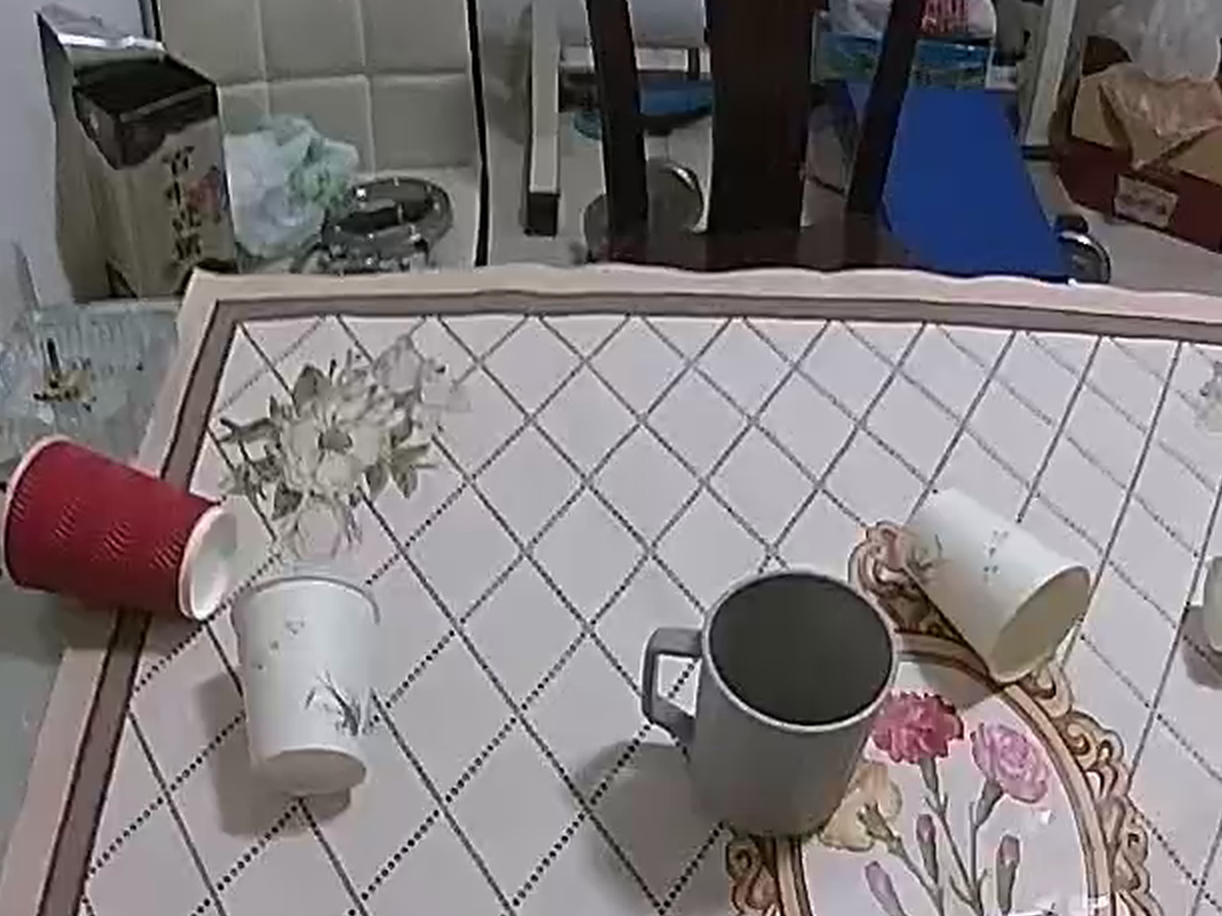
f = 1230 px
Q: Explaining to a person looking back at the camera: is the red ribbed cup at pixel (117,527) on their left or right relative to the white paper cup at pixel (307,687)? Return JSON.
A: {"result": "right"}
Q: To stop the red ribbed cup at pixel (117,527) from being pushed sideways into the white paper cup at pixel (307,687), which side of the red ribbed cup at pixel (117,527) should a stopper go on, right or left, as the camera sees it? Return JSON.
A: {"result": "right"}
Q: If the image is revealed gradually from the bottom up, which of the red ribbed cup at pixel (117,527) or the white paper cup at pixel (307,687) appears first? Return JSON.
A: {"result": "the white paper cup"}
